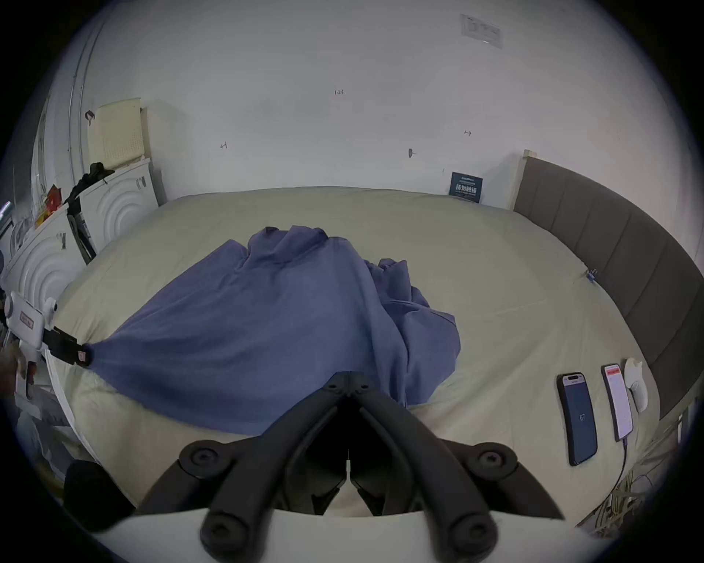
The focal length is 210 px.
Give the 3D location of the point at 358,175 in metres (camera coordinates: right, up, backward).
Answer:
(0.028, 0.514, -0.924)

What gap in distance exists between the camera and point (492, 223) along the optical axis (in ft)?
2.01

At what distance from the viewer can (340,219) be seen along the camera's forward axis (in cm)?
57.3

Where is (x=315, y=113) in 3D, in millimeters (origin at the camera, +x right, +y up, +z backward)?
(-170, 776, -743)

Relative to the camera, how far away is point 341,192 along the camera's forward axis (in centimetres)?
82.0

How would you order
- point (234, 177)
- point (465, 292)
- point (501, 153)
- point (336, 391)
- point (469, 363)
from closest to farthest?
point (336, 391) → point (469, 363) → point (465, 292) → point (501, 153) → point (234, 177)

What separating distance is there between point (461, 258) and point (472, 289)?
0.11 metres

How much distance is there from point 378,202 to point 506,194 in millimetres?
772

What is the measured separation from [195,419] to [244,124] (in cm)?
119.6

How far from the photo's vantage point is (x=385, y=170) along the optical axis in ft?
2.94

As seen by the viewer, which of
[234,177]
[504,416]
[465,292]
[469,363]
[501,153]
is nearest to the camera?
[504,416]

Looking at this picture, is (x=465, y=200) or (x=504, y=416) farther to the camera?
(x=465, y=200)

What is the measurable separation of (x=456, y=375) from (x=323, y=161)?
100.4 centimetres

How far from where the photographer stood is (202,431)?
5.77 inches

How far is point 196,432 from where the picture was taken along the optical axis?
0.14m

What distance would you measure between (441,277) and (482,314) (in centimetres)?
10.6

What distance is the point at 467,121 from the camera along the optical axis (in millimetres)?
684

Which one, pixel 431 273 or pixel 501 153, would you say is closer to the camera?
pixel 431 273

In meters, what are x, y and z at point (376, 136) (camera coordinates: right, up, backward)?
(0.109, 0.665, -0.797)

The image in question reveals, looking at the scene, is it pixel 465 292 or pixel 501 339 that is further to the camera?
pixel 465 292

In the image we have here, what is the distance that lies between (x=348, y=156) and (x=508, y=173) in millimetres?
833

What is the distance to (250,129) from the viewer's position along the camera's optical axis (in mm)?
789

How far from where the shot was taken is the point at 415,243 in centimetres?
46.9
